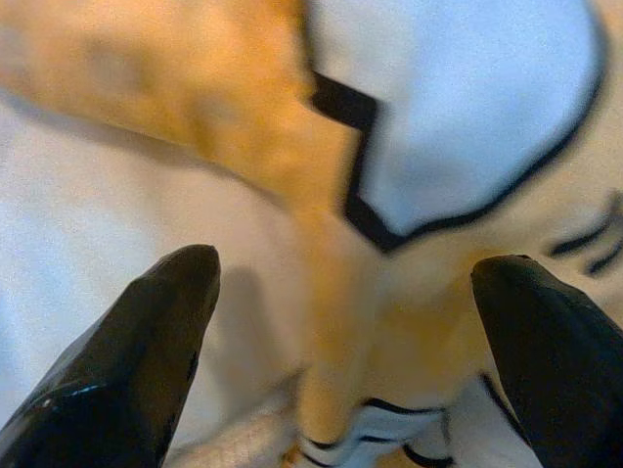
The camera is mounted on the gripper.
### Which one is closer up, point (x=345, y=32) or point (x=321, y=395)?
Point (x=345, y=32)

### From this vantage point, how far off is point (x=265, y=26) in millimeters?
83 mm

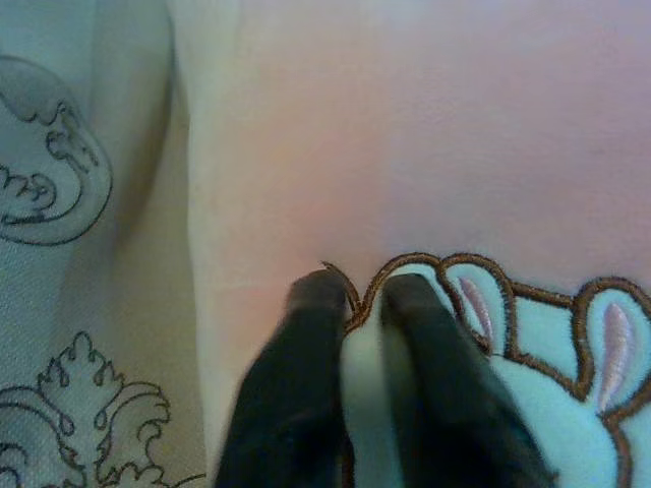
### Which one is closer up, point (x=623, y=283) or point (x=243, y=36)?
Point (x=623, y=283)

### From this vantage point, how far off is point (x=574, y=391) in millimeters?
87 mm

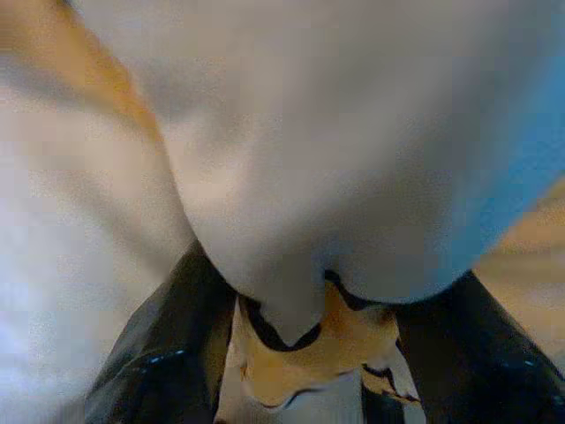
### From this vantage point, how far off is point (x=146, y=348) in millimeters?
60 mm

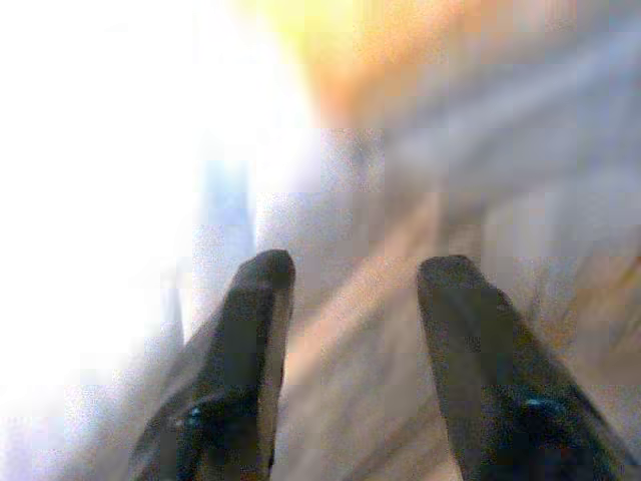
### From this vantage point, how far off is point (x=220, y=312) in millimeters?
71 mm

